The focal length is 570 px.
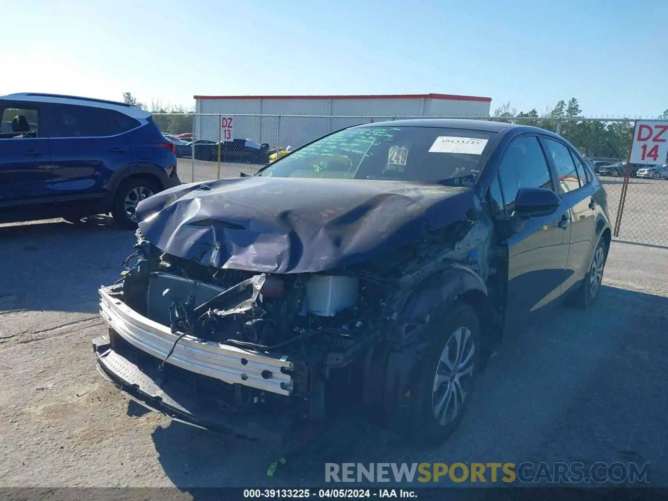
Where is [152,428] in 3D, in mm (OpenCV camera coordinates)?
(-1091, 1068, 3430)

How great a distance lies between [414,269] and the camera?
9.94 feet

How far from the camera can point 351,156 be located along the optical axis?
175 inches

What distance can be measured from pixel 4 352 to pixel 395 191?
10.7 feet

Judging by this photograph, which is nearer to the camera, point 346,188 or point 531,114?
point 346,188

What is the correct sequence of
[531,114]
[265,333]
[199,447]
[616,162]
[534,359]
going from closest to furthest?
[265,333]
[199,447]
[534,359]
[616,162]
[531,114]

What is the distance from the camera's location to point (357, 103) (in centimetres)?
3344

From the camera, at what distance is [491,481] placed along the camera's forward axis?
3.05 m

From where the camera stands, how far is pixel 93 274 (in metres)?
6.52

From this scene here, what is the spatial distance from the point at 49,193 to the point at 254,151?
19.7 meters

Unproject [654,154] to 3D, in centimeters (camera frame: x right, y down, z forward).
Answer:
(528, -158, 940)

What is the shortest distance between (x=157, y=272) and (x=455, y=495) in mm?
2057

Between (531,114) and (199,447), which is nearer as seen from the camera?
(199,447)

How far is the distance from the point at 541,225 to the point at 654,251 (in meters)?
6.31

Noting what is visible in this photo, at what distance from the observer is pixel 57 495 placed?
9.16ft

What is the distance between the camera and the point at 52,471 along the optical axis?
2975mm

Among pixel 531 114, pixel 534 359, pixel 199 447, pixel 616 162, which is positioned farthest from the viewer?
pixel 531 114

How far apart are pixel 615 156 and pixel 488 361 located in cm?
1038

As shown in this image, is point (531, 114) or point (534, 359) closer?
point (534, 359)

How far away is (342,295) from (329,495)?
100 centimetres

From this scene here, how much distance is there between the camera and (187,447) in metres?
3.23

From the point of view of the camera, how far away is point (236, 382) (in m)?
2.63

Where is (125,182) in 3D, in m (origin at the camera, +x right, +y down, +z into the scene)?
(-3.21, -1.05, 8.80)
